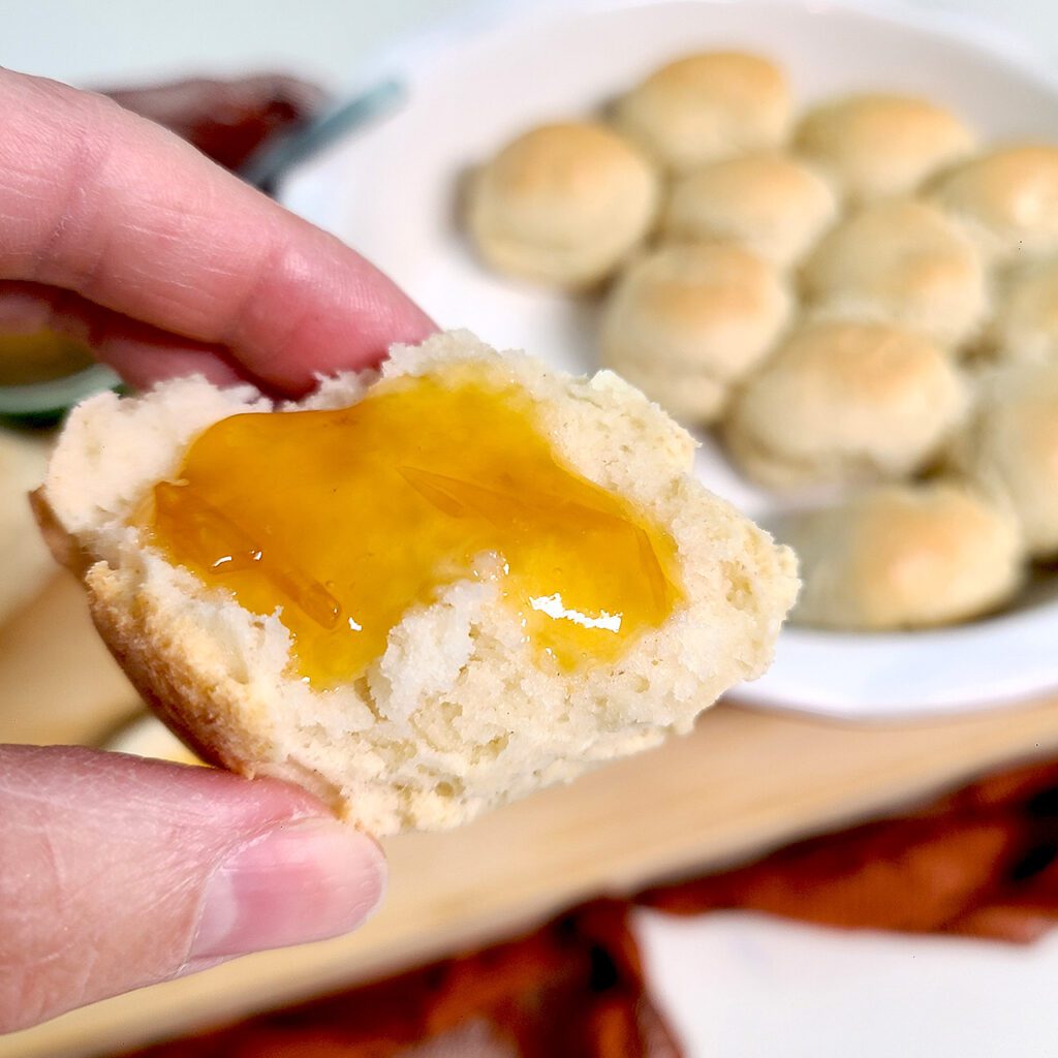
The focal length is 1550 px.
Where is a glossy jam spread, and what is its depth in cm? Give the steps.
Position in the image: (411, 525)
Opposite edges: (153, 495), (674, 555)
Span in the image = √((674 - 153)² + (555 - 495)²) = 524 px
Physical span ≈ 4.1 cm
Depth = focal length × physical span / span in the image = 1550 × 4.1 / 524 = 12.1 cm
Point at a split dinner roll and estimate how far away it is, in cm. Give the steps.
Position in the image: (455, 633)
Opposite edges: (53, 543), (783, 613)
Span in the image = √((783 - 53)² + (613 - 543)²) = 733 px
Physical span ≈ 5.8 cm
Depth = focal length × physical span / span in the image = 1550 × 5.8 / 733 = 12.3 cm
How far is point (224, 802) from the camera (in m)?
0.120
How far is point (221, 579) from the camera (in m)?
0.121
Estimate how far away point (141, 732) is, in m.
0.175
